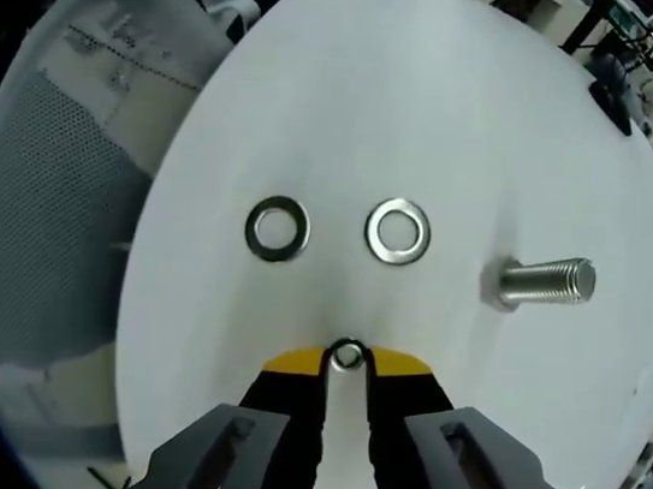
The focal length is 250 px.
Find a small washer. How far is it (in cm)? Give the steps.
Pixel: (393, 206)
Edge pixels: (398, 198), (398, 264)
Size in the image = 264 - 198 = 66 px
True size ≈ 3.6 cm
Distance from the camera = focal length · true size / size in the image = 250 · 3.6 / 66 = 13.6 cm
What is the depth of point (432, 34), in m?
0.17
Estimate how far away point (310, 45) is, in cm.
16.1
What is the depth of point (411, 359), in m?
0.09
